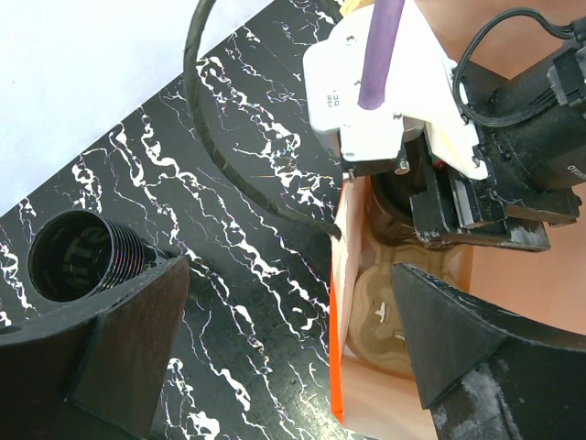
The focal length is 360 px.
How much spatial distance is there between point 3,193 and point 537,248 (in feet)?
2.023

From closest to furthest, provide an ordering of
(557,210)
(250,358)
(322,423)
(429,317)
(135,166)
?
(429,317)
(557,210)
(322,423)
(250,358)
(135,166)

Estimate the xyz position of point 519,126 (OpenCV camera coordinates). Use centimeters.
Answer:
(9.6, -4.2, 15.1)

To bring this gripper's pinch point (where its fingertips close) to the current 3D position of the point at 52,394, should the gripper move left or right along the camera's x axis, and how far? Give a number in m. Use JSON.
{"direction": "left", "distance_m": 0.044}

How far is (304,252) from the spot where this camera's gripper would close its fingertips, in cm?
28.2

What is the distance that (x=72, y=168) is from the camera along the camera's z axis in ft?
1.699

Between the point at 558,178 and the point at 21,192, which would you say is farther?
the point at 21,192

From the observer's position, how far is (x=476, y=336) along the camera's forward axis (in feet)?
0.270

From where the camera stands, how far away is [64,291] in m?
0.342

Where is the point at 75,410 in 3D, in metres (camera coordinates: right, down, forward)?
(-0.046, 0.039, 0.074)

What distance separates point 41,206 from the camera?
510 mm

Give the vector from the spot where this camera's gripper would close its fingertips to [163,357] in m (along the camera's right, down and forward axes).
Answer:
(-0.044, 0.028, -0.024)

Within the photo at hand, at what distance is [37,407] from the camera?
0.064 m

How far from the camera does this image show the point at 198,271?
446mm

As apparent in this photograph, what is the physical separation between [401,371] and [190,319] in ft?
0.812

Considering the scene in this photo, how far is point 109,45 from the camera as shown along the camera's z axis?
1.412ft

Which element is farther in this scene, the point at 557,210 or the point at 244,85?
the point at 244,85

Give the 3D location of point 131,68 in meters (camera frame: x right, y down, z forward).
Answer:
(-0.217, -0.207, 0.472)

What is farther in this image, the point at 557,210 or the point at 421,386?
the point at 557,210

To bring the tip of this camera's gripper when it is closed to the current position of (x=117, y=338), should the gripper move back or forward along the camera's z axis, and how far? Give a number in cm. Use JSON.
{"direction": "back", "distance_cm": 5.8}

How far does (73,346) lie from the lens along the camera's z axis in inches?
2.86

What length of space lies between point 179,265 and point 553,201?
173mm

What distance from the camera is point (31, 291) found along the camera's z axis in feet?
1.566

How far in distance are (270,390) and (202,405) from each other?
0.266ft

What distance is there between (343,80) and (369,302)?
0.281 m

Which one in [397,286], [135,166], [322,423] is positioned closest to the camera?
[397,286]

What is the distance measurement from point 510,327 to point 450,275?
0.301 meters
